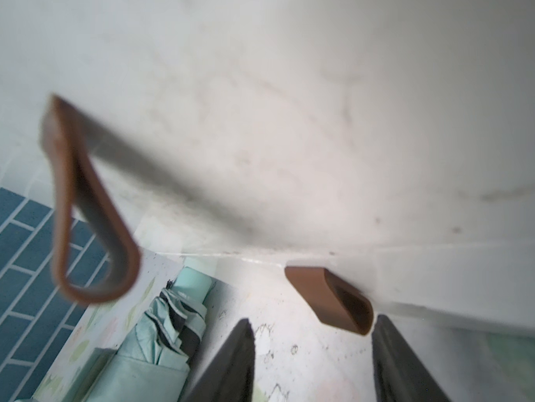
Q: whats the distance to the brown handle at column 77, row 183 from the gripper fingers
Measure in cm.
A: 8.0 cm.
